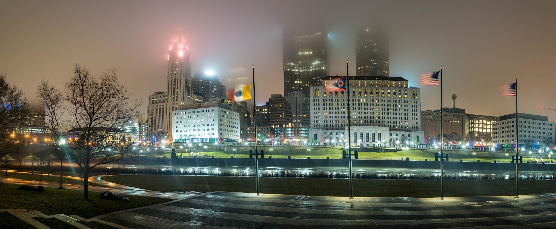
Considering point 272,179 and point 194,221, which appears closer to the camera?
point 194,221

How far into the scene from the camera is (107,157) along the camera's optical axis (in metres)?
23.7

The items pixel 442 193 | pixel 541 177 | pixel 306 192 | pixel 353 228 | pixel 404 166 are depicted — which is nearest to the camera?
pixel 353 228

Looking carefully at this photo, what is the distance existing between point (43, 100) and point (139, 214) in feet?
32.5

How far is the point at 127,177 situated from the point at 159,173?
9.00 meters

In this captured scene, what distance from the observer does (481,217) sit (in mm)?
19484

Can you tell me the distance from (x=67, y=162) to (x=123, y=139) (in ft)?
136

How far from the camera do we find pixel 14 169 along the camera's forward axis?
201 feet

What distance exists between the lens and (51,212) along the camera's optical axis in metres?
17.5

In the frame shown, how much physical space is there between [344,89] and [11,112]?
1147 inches

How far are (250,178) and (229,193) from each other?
13.0 metres

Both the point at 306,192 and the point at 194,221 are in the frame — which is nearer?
the point at 194,221

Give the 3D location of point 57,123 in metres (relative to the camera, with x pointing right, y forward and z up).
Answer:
(-13.62, 20.70, -0.54)

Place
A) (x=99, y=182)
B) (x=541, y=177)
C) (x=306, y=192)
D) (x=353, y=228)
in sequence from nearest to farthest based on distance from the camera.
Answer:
(x=353, y=228), (x=306, y=192), (x=99, y=182), (x=541, y=177)

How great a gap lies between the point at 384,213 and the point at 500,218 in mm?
6465

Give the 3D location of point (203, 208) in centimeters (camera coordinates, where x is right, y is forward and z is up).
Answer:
(-485, 2183, -609)

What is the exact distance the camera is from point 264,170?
54.9 metres

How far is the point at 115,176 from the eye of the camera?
148ft

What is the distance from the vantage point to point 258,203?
2319 cm

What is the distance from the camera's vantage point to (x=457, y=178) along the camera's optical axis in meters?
44.8

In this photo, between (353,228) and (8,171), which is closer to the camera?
(353,228)

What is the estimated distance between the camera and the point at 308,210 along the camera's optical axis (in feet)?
69.3

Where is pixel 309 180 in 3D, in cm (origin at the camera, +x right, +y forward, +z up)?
(370, 3925, -773)
